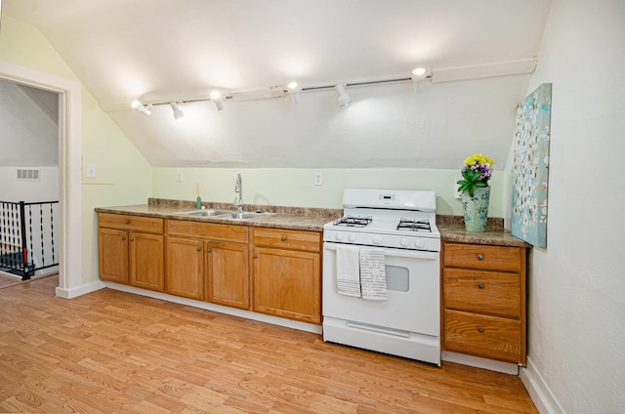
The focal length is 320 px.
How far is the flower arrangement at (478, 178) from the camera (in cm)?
212.1
